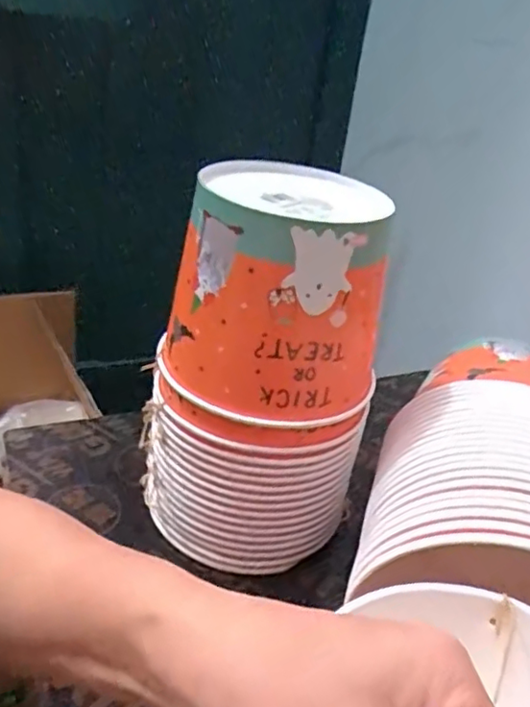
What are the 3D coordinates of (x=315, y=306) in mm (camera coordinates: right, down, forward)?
(31, -29, 377)

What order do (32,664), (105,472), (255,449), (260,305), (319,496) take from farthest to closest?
(105,472) → (319,496) → (255,449) → (260,305) → (32,664)

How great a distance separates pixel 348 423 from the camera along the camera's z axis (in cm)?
43.7

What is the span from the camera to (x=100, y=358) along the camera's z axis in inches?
53.67

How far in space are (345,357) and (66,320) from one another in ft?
3.007

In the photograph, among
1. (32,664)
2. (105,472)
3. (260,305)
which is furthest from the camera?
(105,472)

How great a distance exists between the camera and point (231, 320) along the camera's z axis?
1.265ft

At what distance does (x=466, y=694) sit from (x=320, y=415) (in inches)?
9.51

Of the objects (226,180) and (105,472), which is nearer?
(226,180)

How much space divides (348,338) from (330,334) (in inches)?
0.60

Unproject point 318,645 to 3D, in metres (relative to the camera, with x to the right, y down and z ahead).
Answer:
(0.016, 0.087, 0.182)

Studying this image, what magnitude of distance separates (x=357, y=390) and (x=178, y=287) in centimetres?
14.4

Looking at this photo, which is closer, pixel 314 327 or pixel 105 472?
pixel 314 327

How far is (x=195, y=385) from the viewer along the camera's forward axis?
1.376 feet

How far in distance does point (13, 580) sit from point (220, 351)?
186mm

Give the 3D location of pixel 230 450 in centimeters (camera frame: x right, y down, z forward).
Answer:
(-2.3, 6.6, 42.0)

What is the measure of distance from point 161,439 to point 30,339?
2.749 ft

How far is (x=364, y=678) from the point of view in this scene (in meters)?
0.175

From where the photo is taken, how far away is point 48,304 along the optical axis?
3.803 feet

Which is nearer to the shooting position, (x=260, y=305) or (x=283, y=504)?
(x=260, y=305)

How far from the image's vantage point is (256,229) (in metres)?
0.360

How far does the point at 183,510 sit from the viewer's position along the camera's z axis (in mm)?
468

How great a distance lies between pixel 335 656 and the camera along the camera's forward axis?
179 mm
